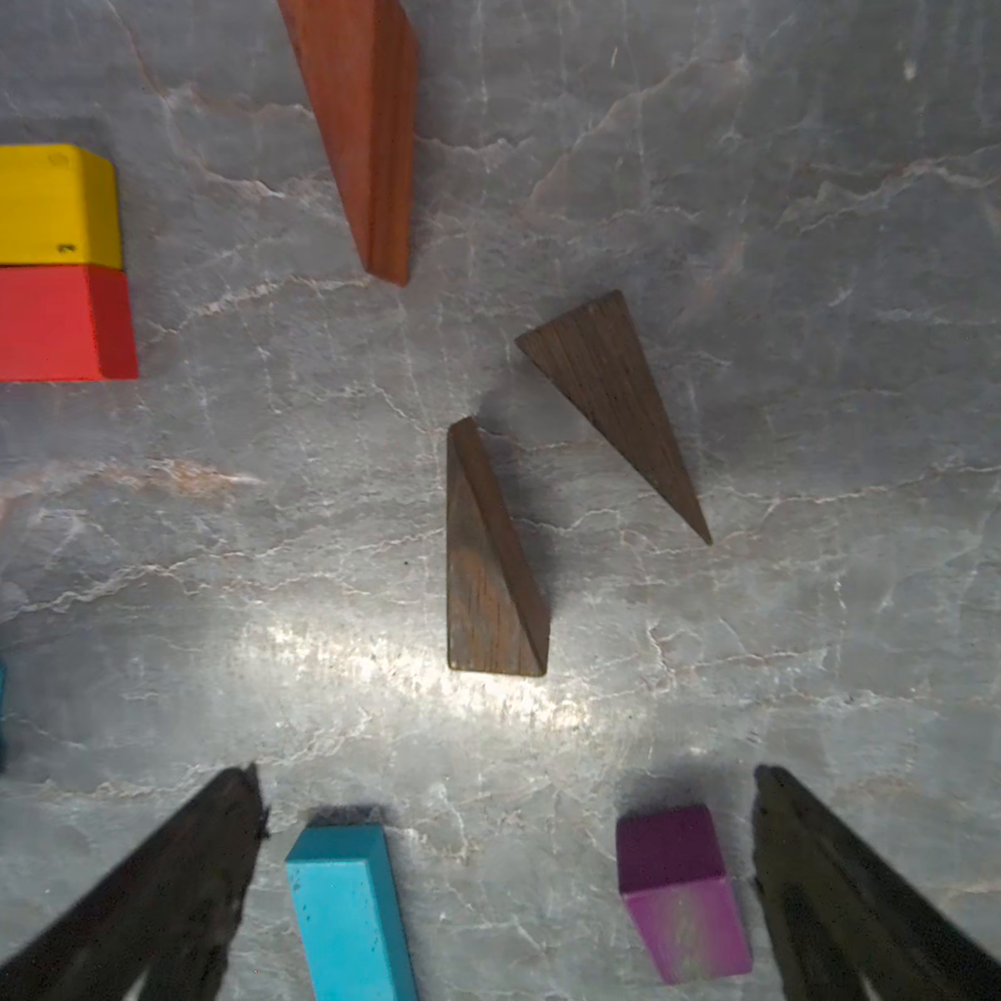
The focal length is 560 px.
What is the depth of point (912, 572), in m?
0.156
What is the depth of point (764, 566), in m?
0.161
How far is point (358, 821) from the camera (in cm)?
19.4
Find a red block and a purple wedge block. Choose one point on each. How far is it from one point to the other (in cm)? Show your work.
Red block: at (5, 324), depth ≈ 16.2 cm
Purple wedge block: at (667, 849), depth ≈ 16.5 cm
Offset in the image plane ≈ 23.9 cm
Depth offset = 16.5 - 16.2 = 0.3 cm
Straight-line distance = √(offset in the image plane² + depth offset²) = √(23.9² + 0.3²) = 23.9 cm
